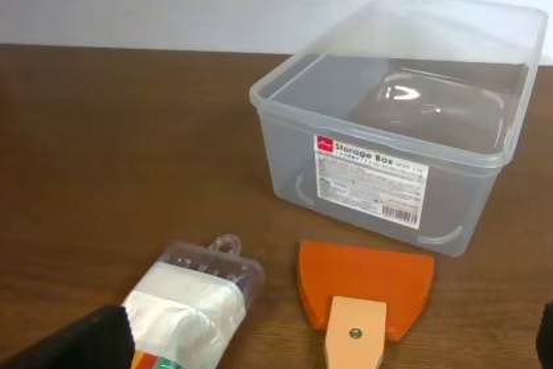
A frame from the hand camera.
* **fingertip-to-wooden handle at (364, 299) distance:** 7.3 inches
